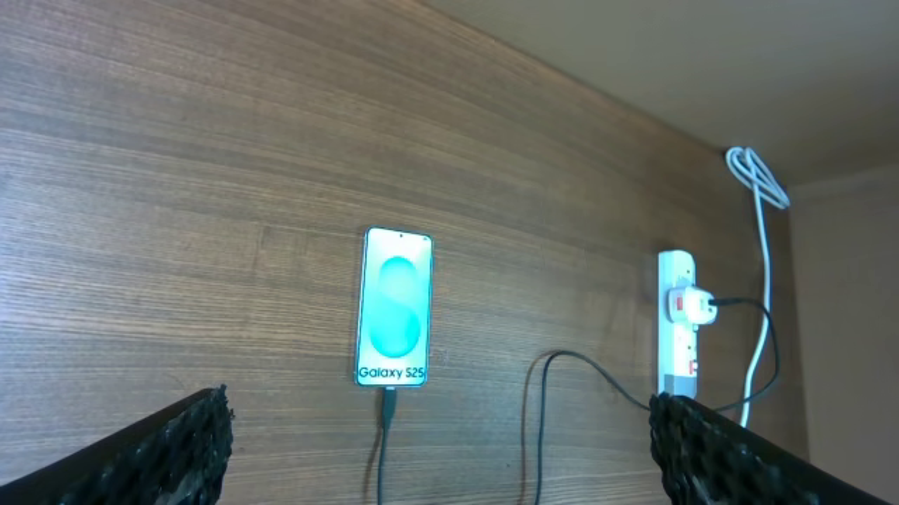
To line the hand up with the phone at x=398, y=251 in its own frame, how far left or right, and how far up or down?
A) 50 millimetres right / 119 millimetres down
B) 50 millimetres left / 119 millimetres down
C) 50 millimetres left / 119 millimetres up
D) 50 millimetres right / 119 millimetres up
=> B
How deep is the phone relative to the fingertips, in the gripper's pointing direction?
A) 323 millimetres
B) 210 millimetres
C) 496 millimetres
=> A
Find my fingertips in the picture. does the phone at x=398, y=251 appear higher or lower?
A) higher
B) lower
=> A
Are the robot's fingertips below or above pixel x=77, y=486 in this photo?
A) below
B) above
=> B
